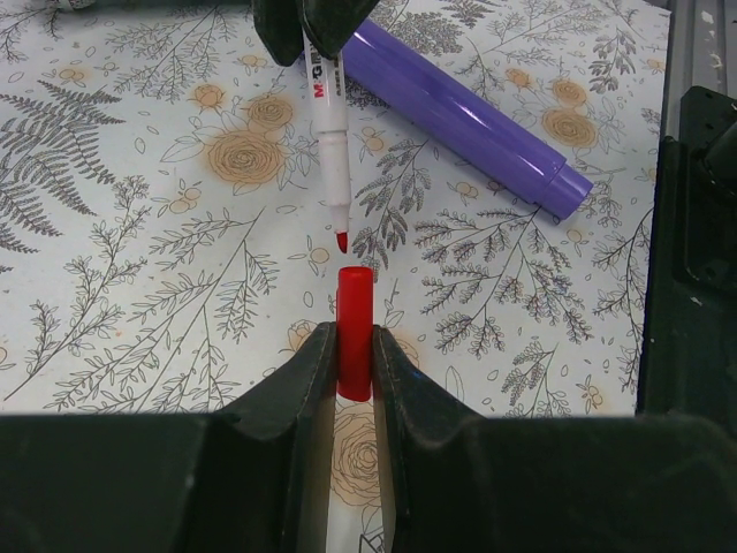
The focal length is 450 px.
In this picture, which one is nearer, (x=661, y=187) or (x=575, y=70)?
(x=661, y=187)

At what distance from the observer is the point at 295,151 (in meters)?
0.262

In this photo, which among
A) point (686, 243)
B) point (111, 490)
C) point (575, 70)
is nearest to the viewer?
point (111, 490)

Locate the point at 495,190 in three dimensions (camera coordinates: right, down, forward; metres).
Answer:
(0.081, -0.054, 0.270)

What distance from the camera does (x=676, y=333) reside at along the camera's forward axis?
0.237m

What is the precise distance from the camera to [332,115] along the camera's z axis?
0.125m

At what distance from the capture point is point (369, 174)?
261mm

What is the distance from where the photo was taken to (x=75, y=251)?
0.210 metres

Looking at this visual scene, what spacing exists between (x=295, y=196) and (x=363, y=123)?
0.244 ft

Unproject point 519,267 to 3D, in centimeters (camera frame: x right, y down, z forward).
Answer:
(8.6, -0.7, 24.3)

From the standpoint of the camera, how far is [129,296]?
0.666ft

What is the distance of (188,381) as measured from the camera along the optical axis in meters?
0.188

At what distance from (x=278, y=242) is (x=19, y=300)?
11.6 centimetres

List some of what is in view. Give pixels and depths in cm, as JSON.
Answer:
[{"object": "marker", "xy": [327, 127], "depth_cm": 12.6}, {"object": "red cap", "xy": [355, 328], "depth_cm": 13.7}]

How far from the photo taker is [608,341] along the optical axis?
22.7cm

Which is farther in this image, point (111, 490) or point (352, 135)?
point (352, 135)

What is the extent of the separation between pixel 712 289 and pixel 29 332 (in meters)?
0.345

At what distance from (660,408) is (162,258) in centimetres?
24.8
